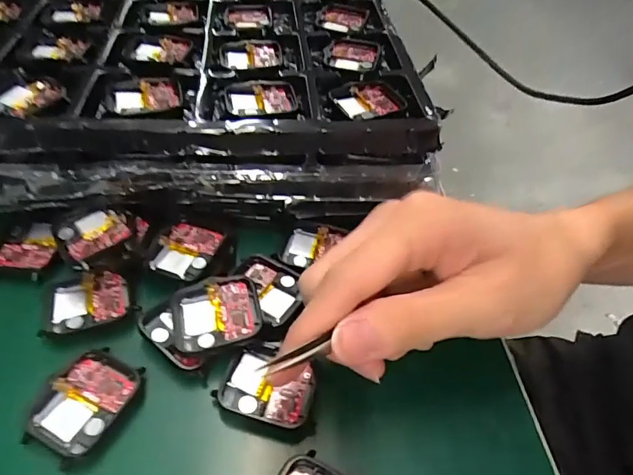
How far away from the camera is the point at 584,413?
35.9 centimetres

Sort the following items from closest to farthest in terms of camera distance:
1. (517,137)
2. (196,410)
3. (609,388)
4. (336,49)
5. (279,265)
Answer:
(196,410) < (279,265) < (336,49) < (609,388) < (517,137)

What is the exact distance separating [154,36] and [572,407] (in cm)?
42.7

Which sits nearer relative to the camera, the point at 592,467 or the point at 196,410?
the point at 196,410

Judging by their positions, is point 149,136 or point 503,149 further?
point 503,149

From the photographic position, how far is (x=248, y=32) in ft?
1.081

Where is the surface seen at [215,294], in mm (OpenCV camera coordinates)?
(-51, 29, 227)

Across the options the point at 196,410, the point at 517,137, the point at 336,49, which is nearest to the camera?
the point at 196,410

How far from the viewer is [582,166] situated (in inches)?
51.71

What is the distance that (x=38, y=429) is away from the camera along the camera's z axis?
0.187 m

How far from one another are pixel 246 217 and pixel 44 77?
0.148 metres

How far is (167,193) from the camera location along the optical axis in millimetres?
248

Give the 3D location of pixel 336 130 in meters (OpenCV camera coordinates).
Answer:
(0.011, -0.059, 0.246)

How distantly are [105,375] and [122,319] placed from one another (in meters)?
0.031

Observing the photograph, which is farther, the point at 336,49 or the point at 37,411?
the point at 336,49

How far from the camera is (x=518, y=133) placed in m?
1.675

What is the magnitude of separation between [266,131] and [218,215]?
0.198ft

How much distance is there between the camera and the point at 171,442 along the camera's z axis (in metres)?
0.215

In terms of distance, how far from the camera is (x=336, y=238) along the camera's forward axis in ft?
0.897

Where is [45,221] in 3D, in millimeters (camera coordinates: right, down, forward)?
(-164, -10, 268)

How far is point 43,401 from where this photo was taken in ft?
0.642

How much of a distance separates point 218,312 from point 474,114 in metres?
1.607

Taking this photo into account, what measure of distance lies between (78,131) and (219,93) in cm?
8.9
